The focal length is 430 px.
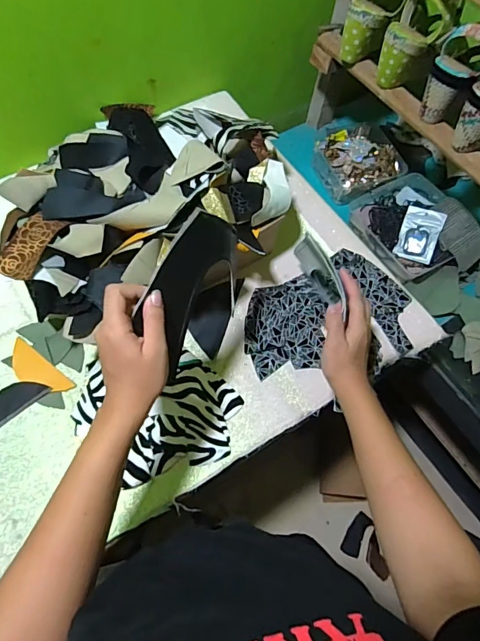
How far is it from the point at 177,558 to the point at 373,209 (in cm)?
72.0

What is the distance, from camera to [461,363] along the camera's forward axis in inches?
30.47

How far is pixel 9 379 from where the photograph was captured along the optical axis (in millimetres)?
584

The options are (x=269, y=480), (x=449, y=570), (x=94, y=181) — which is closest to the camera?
(x=449, y=570)

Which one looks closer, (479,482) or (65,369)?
(65,369)

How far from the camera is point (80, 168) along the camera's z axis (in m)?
0.56

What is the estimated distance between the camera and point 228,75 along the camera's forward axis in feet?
2.69

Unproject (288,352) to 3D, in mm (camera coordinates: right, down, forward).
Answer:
(70, 46, 632)

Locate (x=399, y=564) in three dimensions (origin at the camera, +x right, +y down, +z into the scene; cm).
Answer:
(13.4, 20.5, 37.6)

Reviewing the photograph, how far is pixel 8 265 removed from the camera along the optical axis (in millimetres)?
487

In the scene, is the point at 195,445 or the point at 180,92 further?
the point at 180,92

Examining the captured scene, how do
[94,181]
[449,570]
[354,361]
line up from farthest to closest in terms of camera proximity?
[94,181], [354,361], [449,570]

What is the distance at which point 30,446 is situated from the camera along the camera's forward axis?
0.56m

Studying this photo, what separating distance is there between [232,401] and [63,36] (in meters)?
0.57

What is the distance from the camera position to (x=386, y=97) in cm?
72.0

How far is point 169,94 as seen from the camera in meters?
0.77

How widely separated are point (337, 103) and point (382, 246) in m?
0.43

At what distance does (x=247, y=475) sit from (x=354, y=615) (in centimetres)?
169.2

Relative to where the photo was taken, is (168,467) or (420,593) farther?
(168,467)

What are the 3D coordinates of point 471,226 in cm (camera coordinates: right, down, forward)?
(42.7, -17.4, 79.8)

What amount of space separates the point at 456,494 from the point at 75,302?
1.24 m

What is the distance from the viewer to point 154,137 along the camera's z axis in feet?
1.88

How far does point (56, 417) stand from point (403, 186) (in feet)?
2.59
